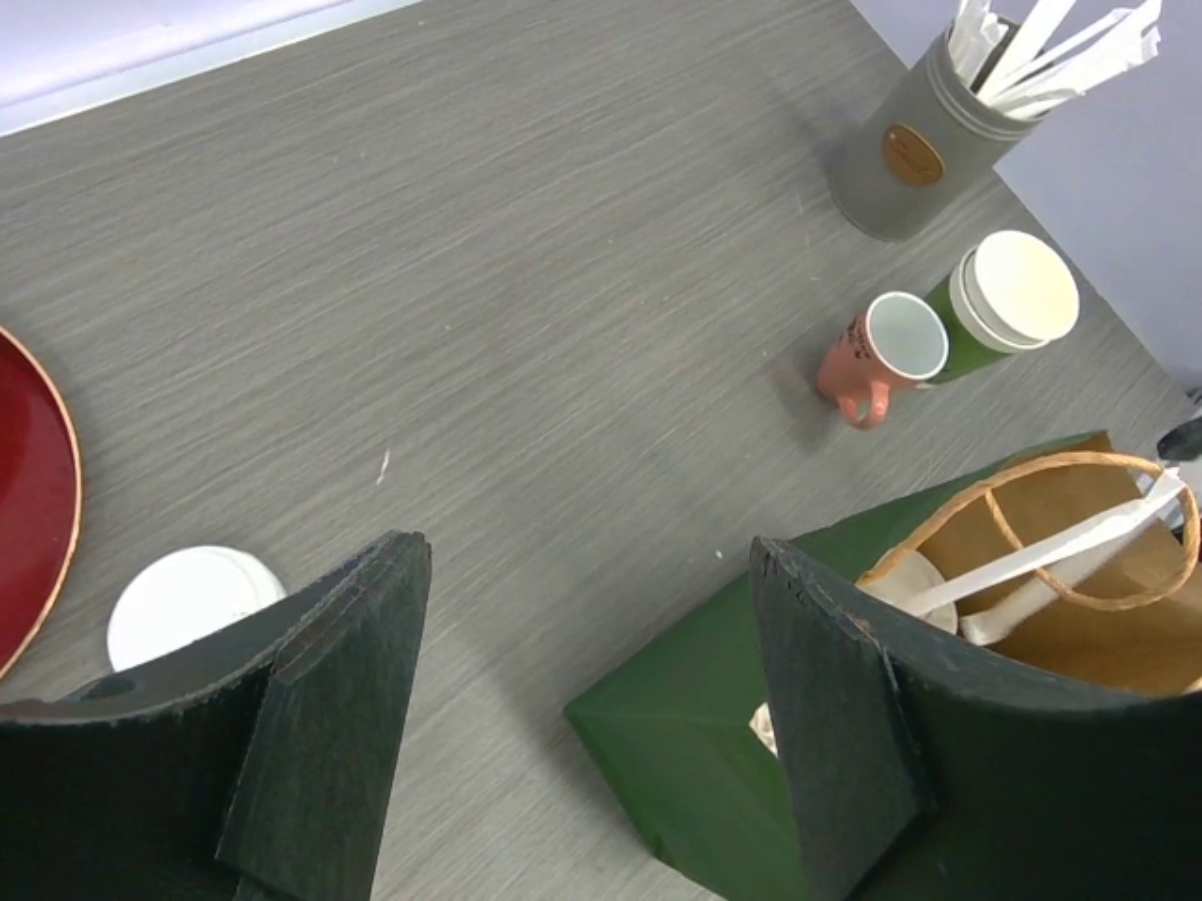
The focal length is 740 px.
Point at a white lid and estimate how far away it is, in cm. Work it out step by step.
Position in the image: (1020, 282)
Edge pixels: (974, 257), (1074, 323)
Span in pixels = √((1074 - 974)² + (323 - 257)²) = 120 px
Actual span ≈ 8.9 cm
Depth = focal length · actual span / span in pixels = 740 · 8.9 / 120 = 54.9 cm
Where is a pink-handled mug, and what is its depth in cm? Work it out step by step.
Position in the image: (891, 348)
Edge pixels: (835, 403), (932, 311)
Span in pixels = √((932 - 835)² + (403 - 311)²) = 134 px
Actual span ≈ 9.6 cm
Depth = focal length · actual span / span in pixels = 740 · 9.6 / 134 = 53.0 cm
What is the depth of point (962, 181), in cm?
59.7
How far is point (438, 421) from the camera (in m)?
0.505
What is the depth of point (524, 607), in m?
0.481
